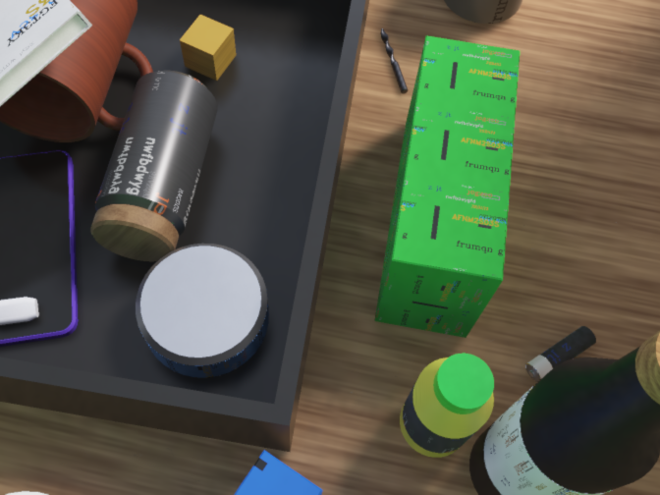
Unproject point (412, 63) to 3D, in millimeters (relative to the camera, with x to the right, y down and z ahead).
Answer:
(69, -153, 605)

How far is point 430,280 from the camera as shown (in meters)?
0.428

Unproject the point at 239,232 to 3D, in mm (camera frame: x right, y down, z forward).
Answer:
(-66, -11, 525)

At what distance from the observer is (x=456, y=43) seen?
0.487 m

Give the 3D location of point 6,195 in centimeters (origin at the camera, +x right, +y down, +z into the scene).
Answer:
(-23.5, -3.7, 52.0)

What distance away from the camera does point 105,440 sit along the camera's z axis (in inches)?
18.04

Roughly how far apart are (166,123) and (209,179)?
6.5 cm

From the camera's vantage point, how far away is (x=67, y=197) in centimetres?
52.2

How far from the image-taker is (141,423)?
0.456 m

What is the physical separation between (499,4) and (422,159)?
0.230 meters

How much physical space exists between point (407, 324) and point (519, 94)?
0.744 ft

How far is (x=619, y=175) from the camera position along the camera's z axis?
1.853 feet

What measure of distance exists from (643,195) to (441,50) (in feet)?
0.664

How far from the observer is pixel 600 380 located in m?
0.302

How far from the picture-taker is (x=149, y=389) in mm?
399

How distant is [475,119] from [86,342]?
0.965 feet

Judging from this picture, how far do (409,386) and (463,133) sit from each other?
16.9 cm

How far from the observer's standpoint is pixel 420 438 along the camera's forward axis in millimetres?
437
